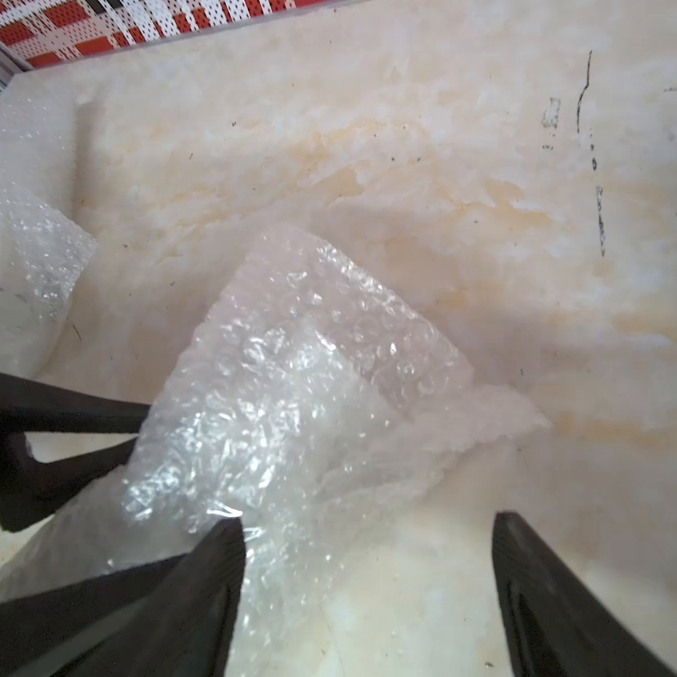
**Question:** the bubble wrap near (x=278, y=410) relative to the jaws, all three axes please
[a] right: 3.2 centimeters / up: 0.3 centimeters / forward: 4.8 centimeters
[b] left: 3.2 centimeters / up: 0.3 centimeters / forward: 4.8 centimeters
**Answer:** [b] left: 3.2 centimeters / up: 0.3 centimeters / forward: 4.8 centimeters

